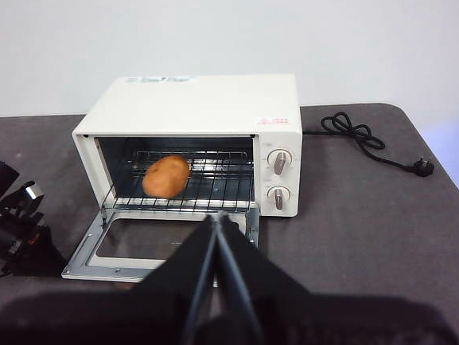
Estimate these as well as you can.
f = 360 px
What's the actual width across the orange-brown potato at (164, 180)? Maybe 6.6 cm.
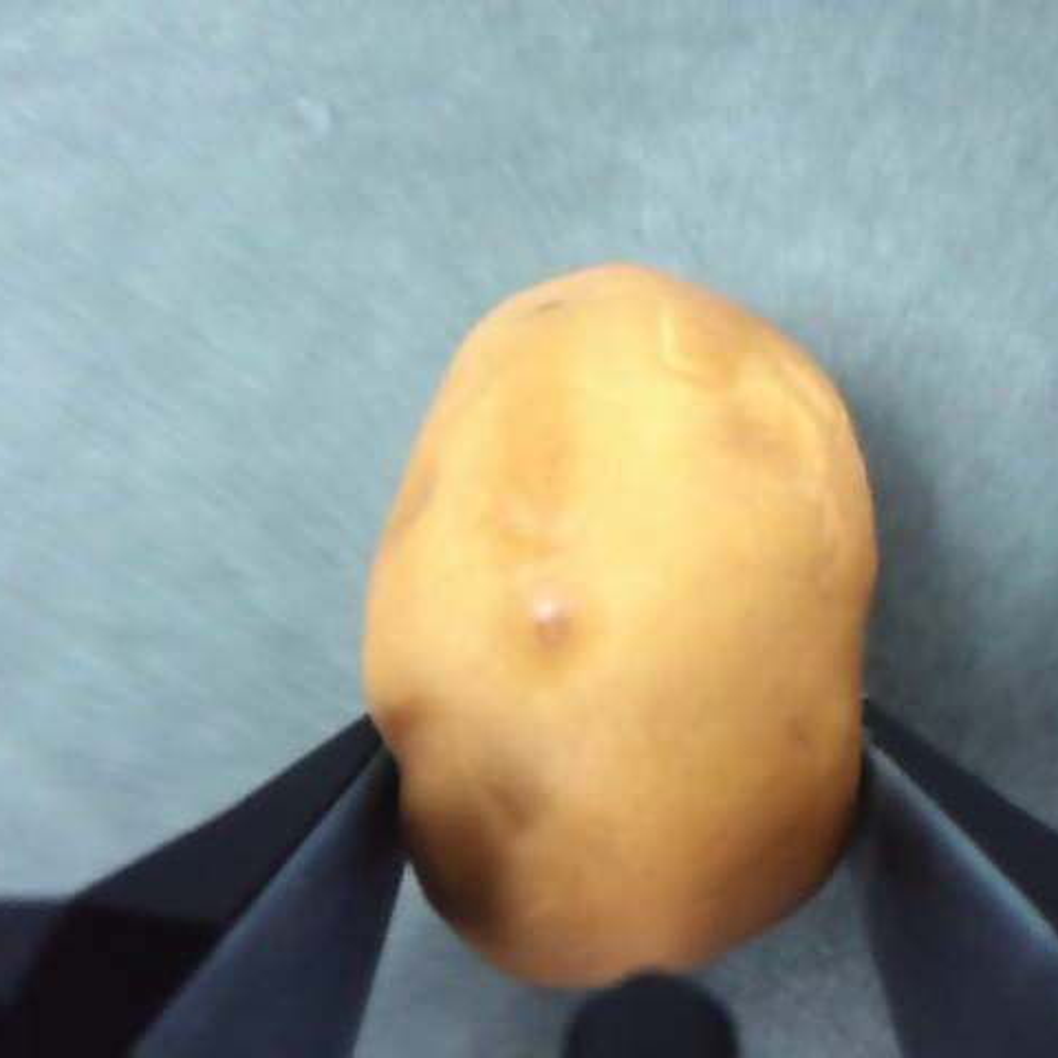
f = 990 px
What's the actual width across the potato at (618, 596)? Maybe 5.3 cm.
